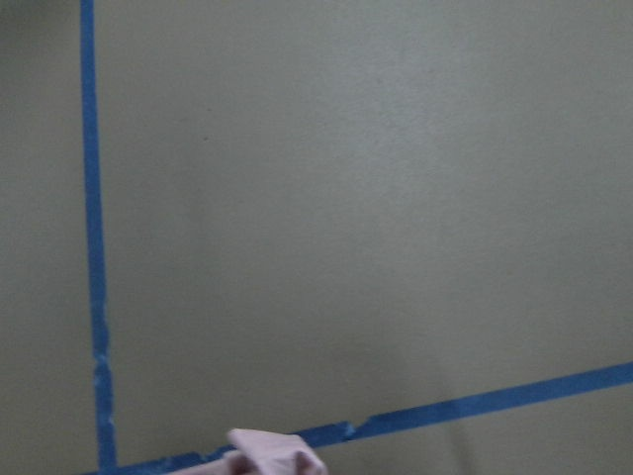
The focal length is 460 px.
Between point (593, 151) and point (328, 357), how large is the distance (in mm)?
202

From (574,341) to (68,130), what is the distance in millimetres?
333

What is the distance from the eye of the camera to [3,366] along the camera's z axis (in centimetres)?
25.7

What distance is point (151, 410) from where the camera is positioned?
24.6 centimetres

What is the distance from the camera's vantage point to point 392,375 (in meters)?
0.243

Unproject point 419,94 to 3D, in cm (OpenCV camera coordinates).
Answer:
(6.6, -9.1, 29.5)

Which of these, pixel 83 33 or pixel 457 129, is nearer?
pixel 457 129

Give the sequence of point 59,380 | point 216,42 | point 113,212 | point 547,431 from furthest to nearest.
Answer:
point 216,42, point 113,212, point 59,380, point 547,431

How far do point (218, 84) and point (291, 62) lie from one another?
0.051 m

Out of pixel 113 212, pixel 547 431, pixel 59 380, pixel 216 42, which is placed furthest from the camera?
pixel 216 42

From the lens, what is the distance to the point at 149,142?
0.973 feet

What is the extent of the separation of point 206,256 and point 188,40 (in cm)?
15.9

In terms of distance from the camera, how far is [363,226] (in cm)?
27.0

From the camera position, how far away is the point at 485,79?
11.68 inches

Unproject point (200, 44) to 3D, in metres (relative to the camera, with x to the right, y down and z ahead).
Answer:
(-0.082, -0.133, 0.318)

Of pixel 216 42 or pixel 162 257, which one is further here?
pixel 216 42

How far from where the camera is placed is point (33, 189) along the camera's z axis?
29.1cm

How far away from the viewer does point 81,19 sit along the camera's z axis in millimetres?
331

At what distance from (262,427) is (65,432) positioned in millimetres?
106

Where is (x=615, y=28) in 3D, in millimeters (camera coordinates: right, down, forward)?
(198, -138, 303)

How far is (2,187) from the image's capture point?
0.292 m

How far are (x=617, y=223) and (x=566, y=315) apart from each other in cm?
6.5

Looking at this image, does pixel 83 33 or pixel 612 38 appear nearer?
pixel 612 38
